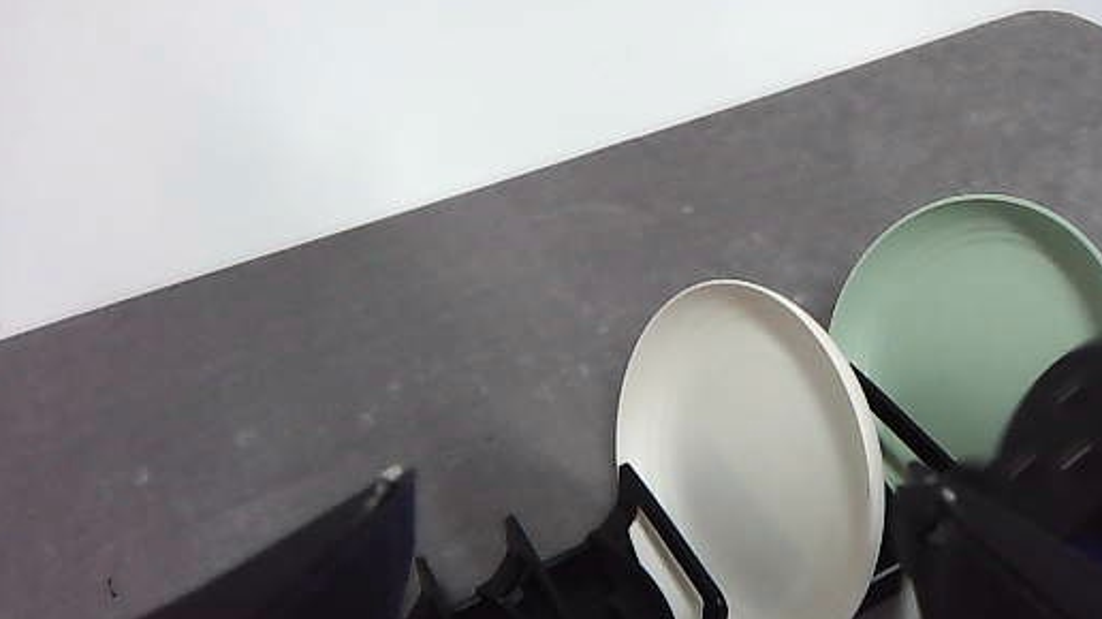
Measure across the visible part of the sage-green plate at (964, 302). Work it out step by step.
Physical span ≈ 15.5 cm
Edges: (880, 386), (1084, 235)
Span in the image = √((1084 − 880)² + (386 − 235)²) = 254 px
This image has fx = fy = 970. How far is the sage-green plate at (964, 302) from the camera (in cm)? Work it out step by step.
Depth = focal length × physical span / span in the image = 970 × 15.5 / 254 = 59.2 cm
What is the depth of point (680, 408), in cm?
56.8
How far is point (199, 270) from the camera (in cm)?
81.6
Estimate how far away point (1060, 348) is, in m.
0.551
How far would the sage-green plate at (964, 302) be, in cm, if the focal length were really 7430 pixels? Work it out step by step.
Depth = focal length × physical span / span in the image = 7430 × 15.5 / 254 = 453.4 cm
